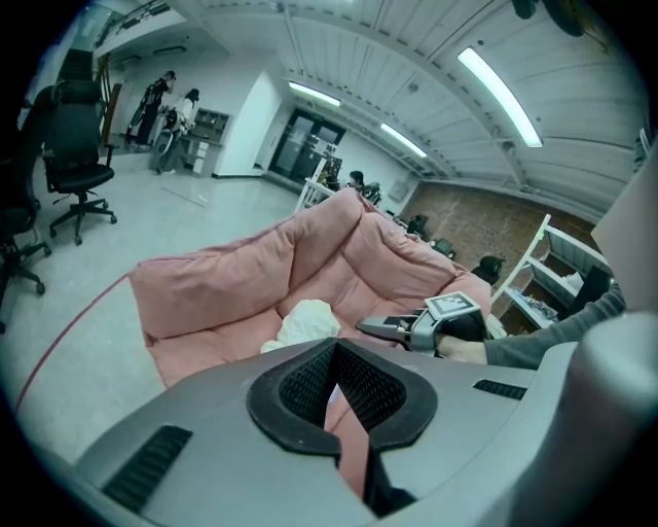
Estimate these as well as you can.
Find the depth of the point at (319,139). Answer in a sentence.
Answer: It's 4.06 meters away.
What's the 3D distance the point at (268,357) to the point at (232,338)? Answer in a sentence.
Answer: I'd say 0.35 meters.
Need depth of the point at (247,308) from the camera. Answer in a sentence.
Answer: That's 0.36 meters.
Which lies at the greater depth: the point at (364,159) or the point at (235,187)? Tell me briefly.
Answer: The point at (364,159).
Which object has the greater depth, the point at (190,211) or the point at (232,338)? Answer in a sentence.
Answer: That would be the point at (190,211).
